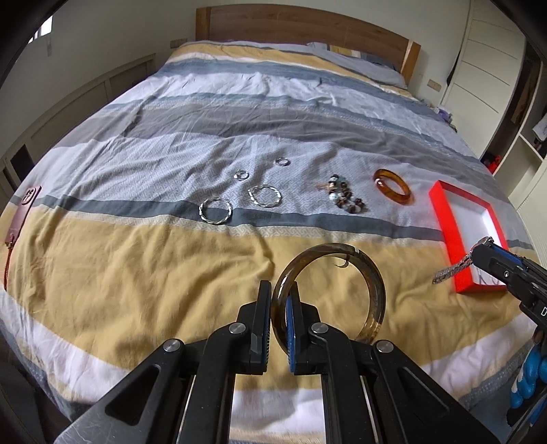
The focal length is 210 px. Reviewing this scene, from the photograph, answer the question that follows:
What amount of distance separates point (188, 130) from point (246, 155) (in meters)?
0.149

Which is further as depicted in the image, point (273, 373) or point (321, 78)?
point (321, 78)

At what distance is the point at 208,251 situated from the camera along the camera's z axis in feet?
0.707

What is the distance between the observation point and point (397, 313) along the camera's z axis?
191 mm

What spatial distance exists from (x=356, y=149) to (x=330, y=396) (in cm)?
42.2

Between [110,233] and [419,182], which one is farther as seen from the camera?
[419,182]

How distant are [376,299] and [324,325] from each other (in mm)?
59

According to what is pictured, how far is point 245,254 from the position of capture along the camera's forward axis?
21.9 cm

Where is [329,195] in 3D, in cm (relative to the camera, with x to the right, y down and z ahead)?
(7.1, -5.2, 28.6)

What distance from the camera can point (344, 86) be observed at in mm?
753

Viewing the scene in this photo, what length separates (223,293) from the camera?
191 mm

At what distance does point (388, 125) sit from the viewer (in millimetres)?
520

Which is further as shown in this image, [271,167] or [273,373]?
[271,167]

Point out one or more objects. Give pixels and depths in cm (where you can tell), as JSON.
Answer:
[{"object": "dark olive bangle", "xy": [369, 273]}, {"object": "brown pouch", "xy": [21, 212]}, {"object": "red box", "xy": [441, 212], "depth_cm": 28.6}, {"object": "wardrobe", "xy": [485, 51]}]

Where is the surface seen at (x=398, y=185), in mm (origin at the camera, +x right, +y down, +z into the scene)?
(220, -86, 336)

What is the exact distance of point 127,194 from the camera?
9.51 inches

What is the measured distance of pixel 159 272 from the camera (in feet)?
0.633

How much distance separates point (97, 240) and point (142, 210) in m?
0.078
